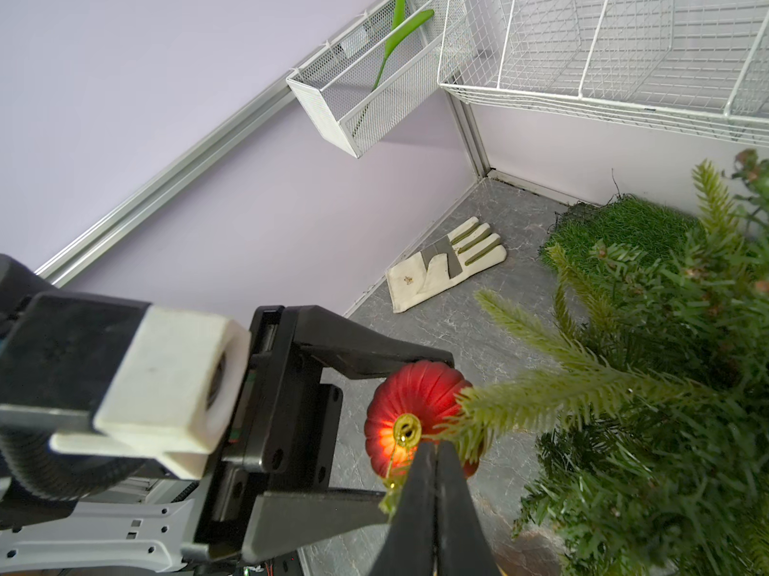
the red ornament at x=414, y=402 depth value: 5.2 in
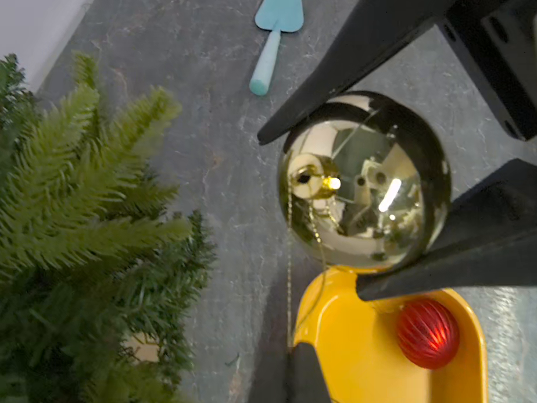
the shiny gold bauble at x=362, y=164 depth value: 4.3 in
